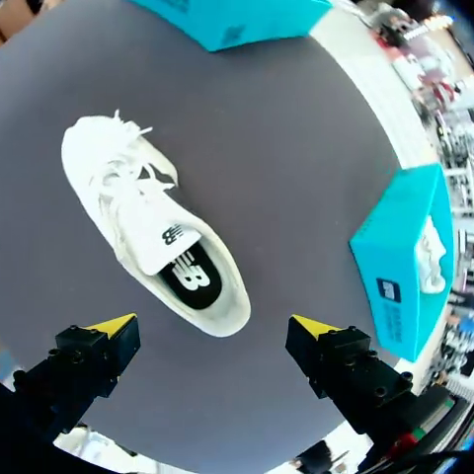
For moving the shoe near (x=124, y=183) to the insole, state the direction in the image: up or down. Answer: Down.
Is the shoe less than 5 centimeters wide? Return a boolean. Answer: False
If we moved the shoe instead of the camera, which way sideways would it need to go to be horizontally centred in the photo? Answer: Right.
